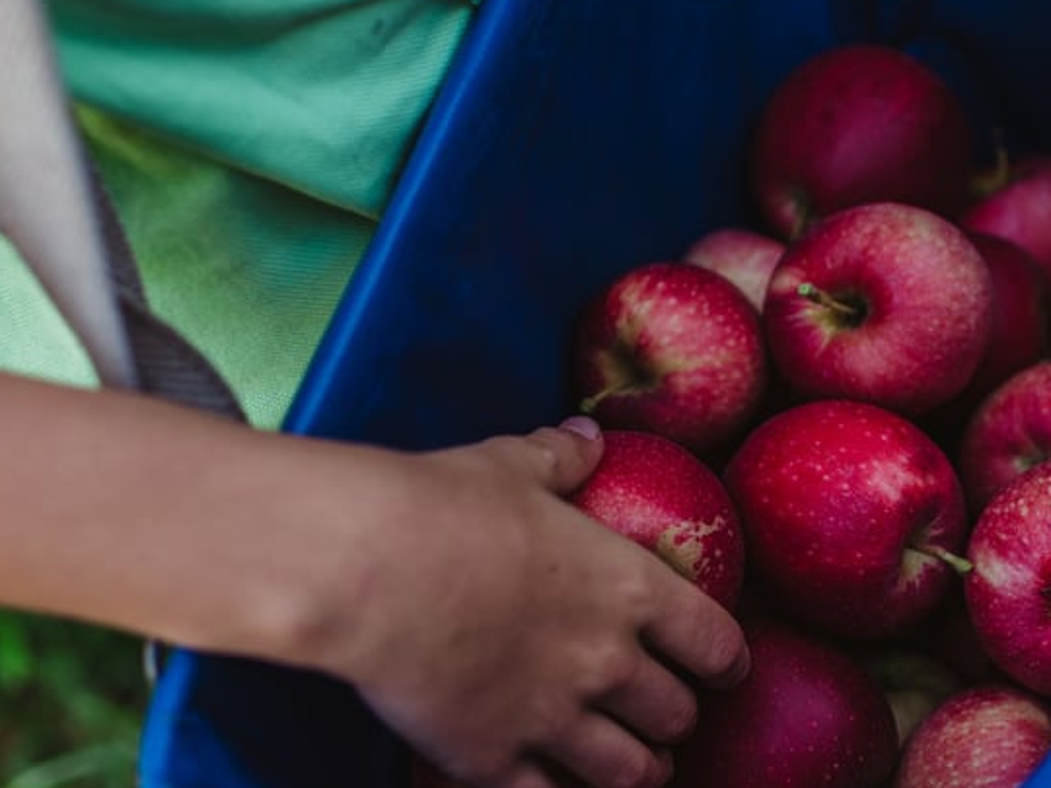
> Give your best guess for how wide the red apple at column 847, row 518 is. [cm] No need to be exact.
~7 cm.
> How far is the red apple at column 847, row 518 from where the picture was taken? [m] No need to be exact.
~0.68 m.
